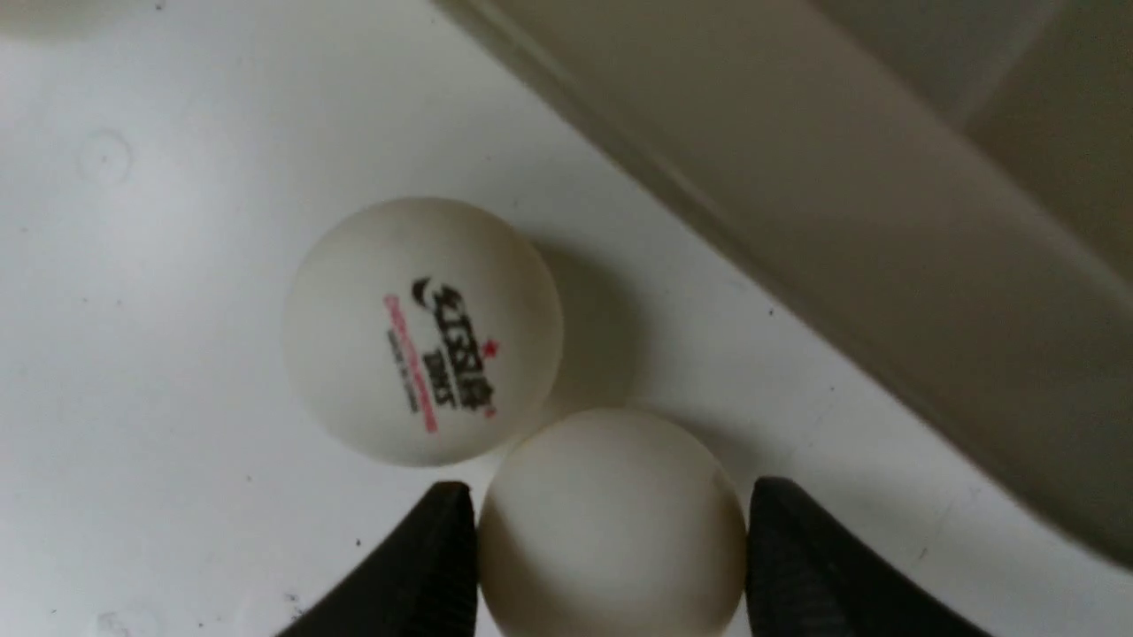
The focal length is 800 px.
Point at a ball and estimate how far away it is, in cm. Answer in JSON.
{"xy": [422, 312], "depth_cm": 10.1}
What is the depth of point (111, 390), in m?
0.139
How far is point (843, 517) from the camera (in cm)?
14.3
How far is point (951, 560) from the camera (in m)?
0.144
